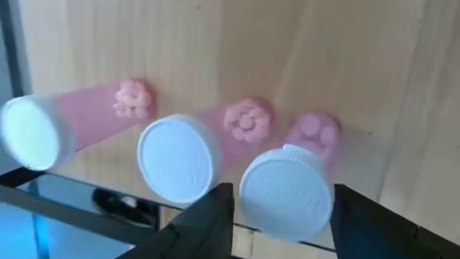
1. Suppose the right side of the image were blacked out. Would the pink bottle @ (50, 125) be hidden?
No.
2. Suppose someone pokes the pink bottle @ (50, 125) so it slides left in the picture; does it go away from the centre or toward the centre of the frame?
Away from the centre.
